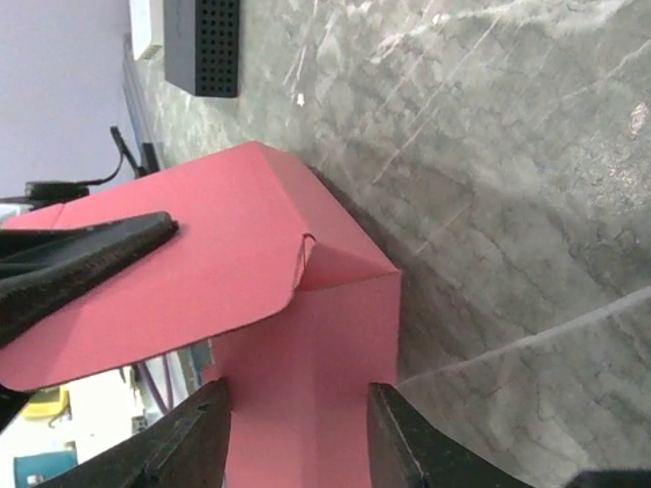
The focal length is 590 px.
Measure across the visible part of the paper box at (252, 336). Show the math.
Physical size ≈ 8.5 cm
Edge pixels: (66, 306), (395, 360)
Apparent size = √((395 − 66)² + (360 − 306)²) = 333 px
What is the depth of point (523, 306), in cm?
15.3
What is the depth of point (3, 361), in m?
0.127
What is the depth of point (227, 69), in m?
0.344
